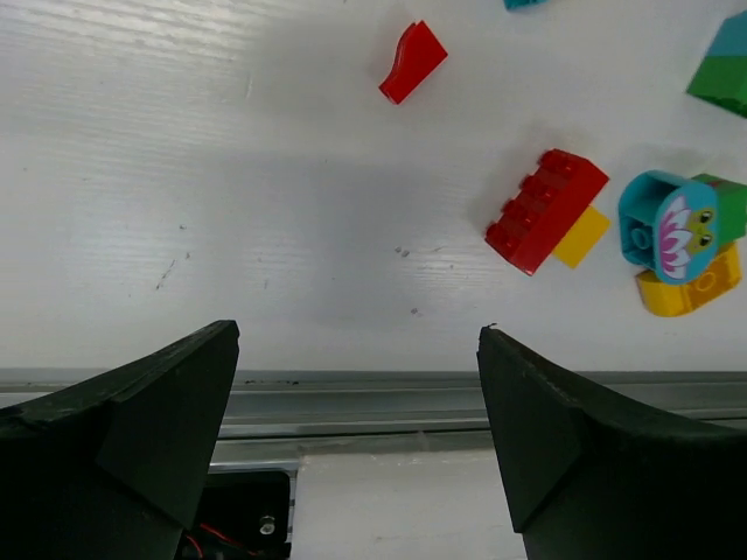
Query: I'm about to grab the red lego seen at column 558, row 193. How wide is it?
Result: 3.4 centimetres
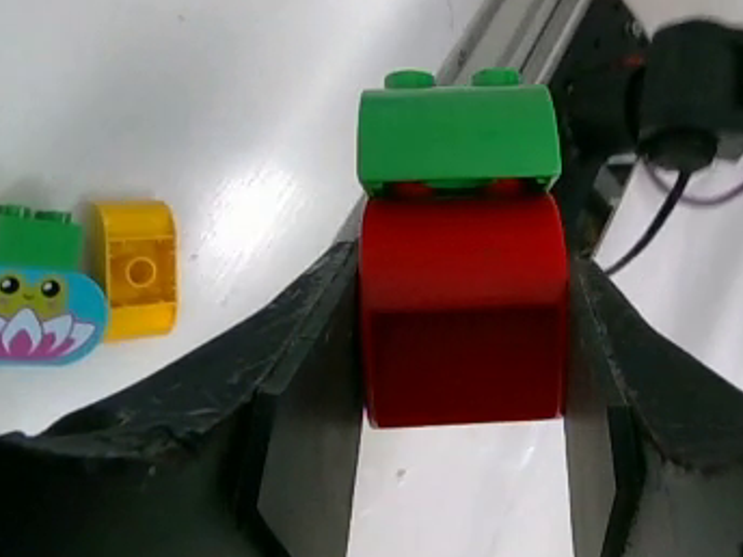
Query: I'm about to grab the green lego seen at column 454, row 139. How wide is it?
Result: 1.6 centimetres
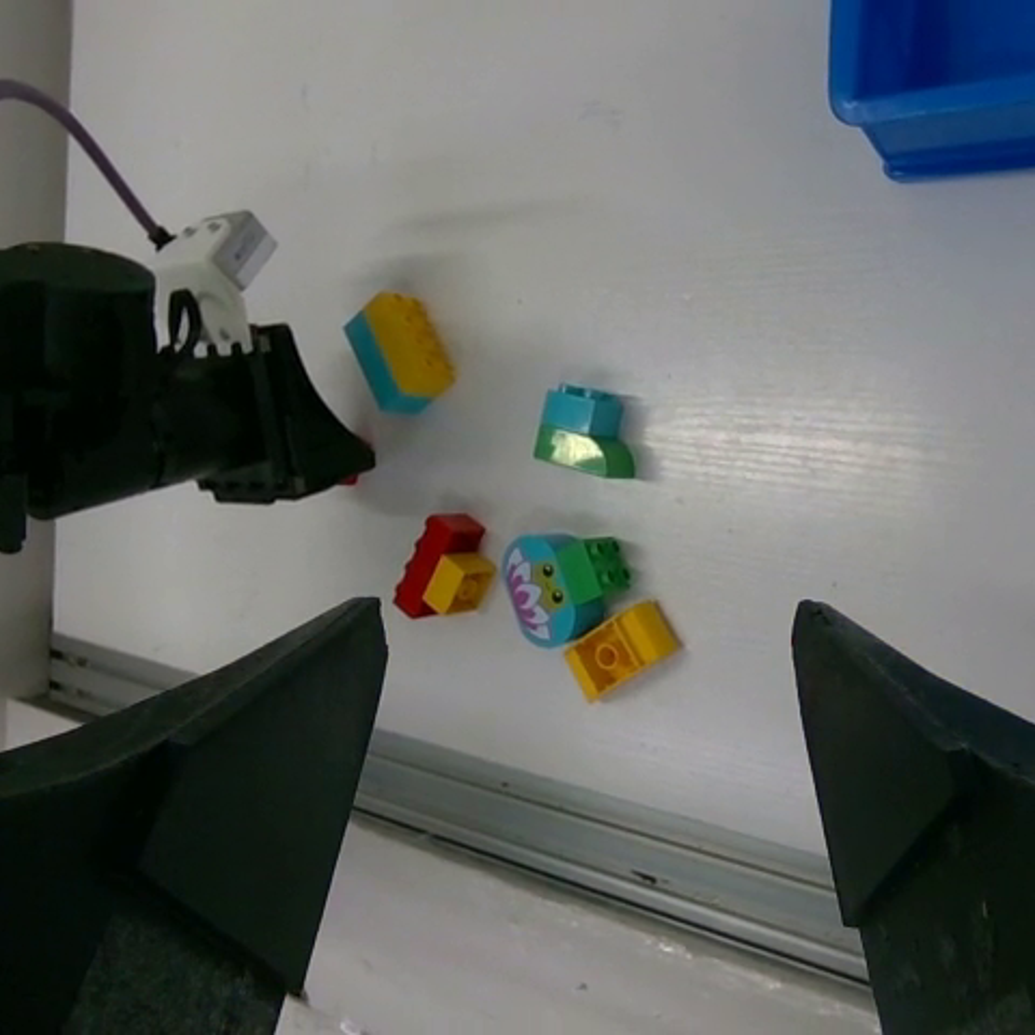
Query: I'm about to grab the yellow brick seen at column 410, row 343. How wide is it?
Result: 3.5 centimetres
